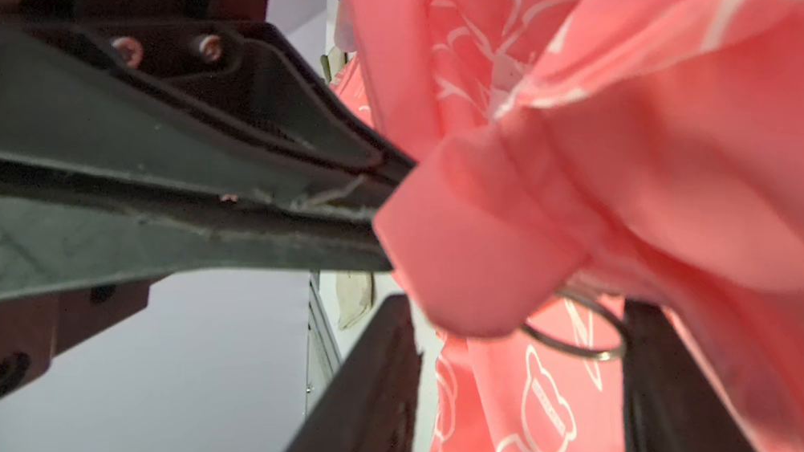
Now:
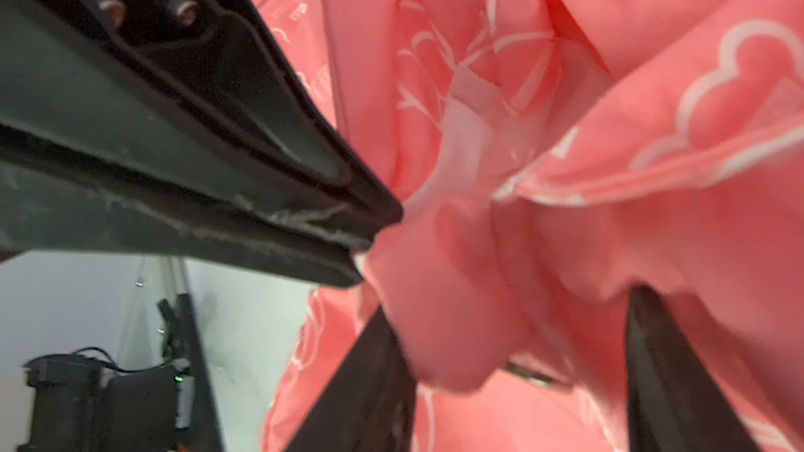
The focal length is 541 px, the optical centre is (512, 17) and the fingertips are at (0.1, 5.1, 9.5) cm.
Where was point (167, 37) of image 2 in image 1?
[193, 71]
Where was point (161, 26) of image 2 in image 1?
[190, 65]
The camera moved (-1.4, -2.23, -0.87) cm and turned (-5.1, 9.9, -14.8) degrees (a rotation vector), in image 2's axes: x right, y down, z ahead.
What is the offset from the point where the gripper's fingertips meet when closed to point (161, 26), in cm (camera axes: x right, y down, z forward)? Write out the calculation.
Match in image 1: (190, 65)
Lens distortion: small
Corrected for the turn = (190, 65) rotated by (5.1, -9.9, 14.8) degrees = (52, -88)
Disparity in y = -88 - 26 = -114 px
Pixels from centre = -88 - 17 = -105 px
Depth = (focal length * move down - pixels from centre * move ahead) / disparity = (541 * (-2.23) - (-105) * (-0.87)) / (-114) = (-1206.43 - 91.35) / (-114) = -1297.78 / (-114) = 11.4 cm
Right of the camera = (x - centre x) * depth / focal length = (161 - 512) * 11.4 / 541 = -7.4 cm
Down from the camera = (y - centre y) * depth / focal length = (26 - 17) * 11.4 / 541 = 0.2 cm
From the fingertips = (right, down, depth) - fingertips = (-7.4, 0.2, 11.4) - (0.1, 5.1, 9.5) = (-7.5, -4.9, 1.9) cm
Between the fingers? no
